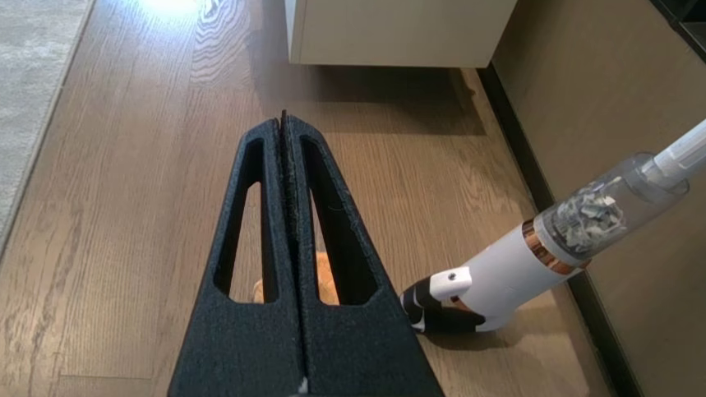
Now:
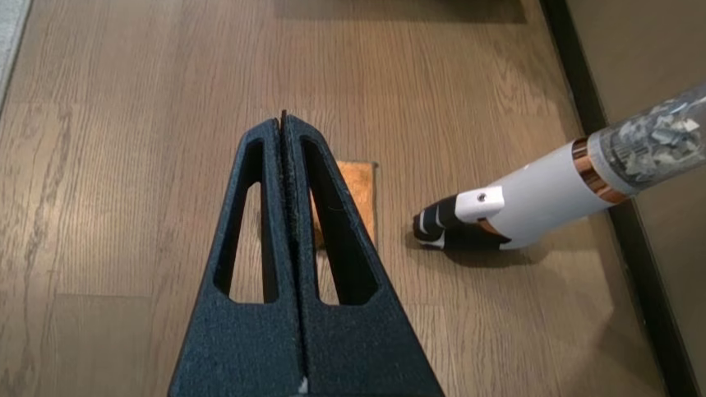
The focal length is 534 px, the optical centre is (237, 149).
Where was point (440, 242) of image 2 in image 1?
[420, 324]
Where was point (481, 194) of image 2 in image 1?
[451, 274]
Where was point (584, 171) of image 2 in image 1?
[535, 247]
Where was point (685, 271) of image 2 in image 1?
[643, 345]
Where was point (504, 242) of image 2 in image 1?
[479, 322]
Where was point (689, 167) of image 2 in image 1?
[615, 237]
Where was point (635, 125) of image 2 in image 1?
[568, 204]
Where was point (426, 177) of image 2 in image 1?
[405, 266]
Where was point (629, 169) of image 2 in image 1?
[569, 242]
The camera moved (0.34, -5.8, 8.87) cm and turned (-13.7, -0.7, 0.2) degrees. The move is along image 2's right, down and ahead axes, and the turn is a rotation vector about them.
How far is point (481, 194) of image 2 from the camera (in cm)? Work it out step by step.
Same point in image 1: (451, 274)
Lens distortion: small
Without the rotation = (451, 274) rotated by (13.7, 0.7, -0.2) degrees = (453, 144)
Disparity in y = 144 - 194 = -50 px
Pixels from centre = 144 - 149 = -5 px
Depth = (focal length * move down - pixels from centre * move ahead) / disparity = (534 * (-5.8) - (-5) * 8.87) / (-50) = (-3097.2 - (-44.35)) / (-50) = -3052.85 / (-50) = 61.1 cm
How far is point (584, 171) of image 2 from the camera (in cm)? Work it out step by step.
Same point in image 1: (535, 247)
Lens distortion: small
Without the rotation = (535, 247) rotated by (13.7, 0.7, -0.2) degrees = (539, 117)
Disparity in y = 117 - 171 = -54 px
Pixels from centre = 117 - 149 = -32 px
Depth = (focal length * move down - pixels from centre * move ahead) / disparity = (534 * (-5.8) - (-32) * 8.87) / (-54) = (-3097.2 - (-283.84)) / (-54) = -2813.36 / (-54) = 52.1 cm
